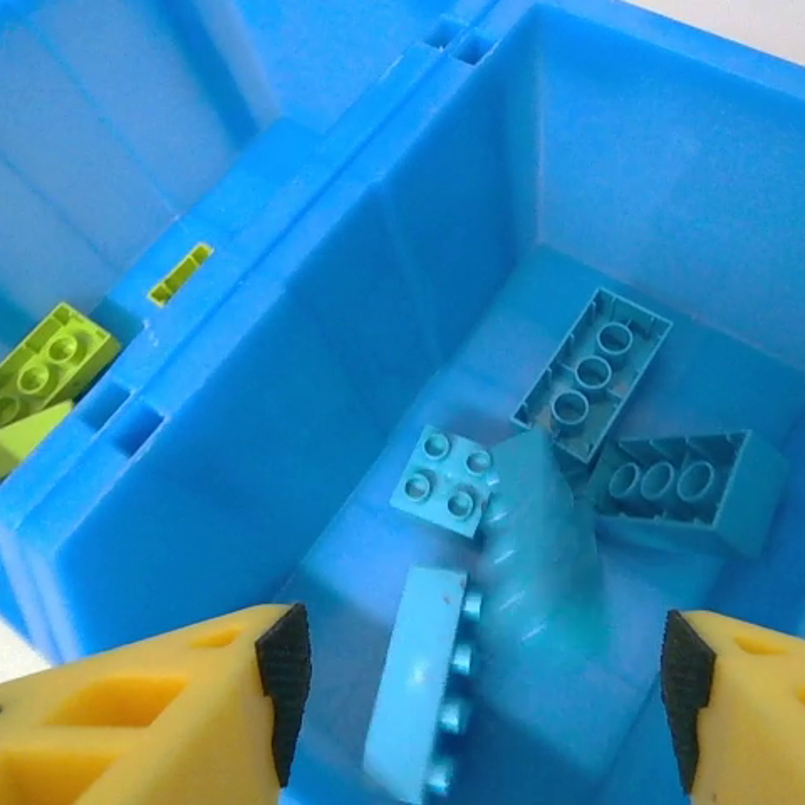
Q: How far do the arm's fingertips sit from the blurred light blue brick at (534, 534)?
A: 12.3 cm
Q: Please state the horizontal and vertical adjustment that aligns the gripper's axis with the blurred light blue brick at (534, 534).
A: right: 1.6 cm; down: 6.3 cm
